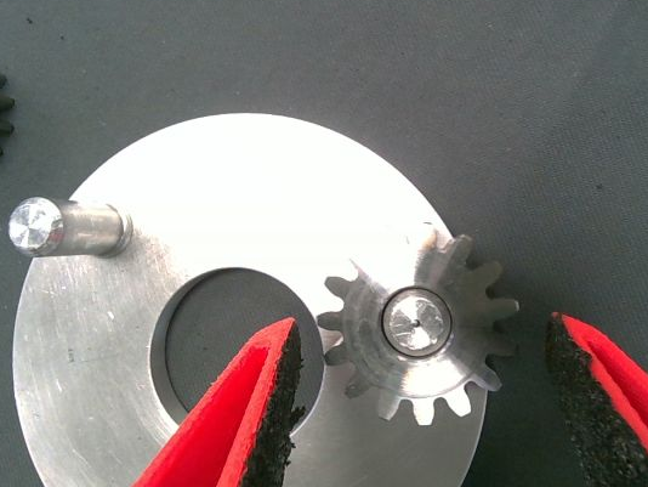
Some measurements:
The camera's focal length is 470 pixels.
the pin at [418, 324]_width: 1.4 cm
